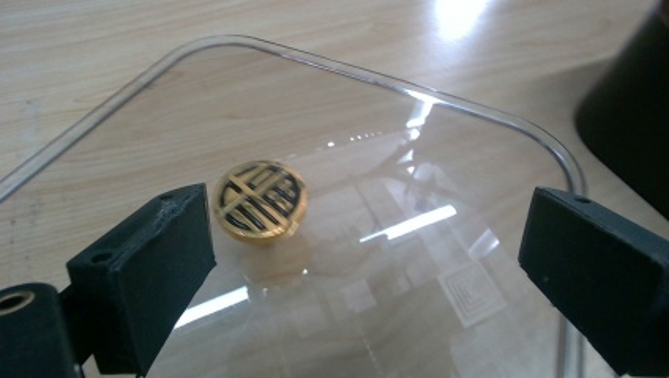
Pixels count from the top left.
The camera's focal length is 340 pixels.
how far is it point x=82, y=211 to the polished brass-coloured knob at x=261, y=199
9 cm
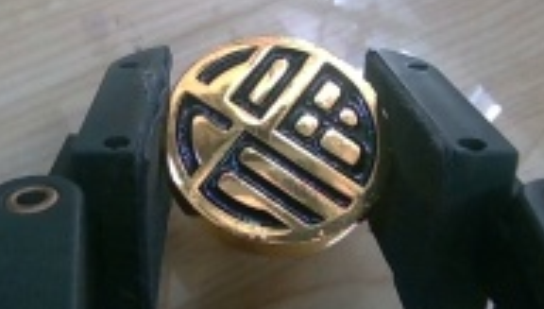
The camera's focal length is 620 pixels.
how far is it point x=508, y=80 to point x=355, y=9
4 cm
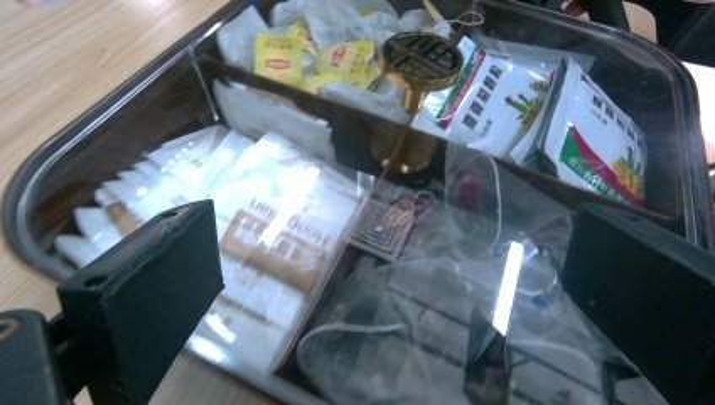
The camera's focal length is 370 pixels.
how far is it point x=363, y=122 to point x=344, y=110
1 cm
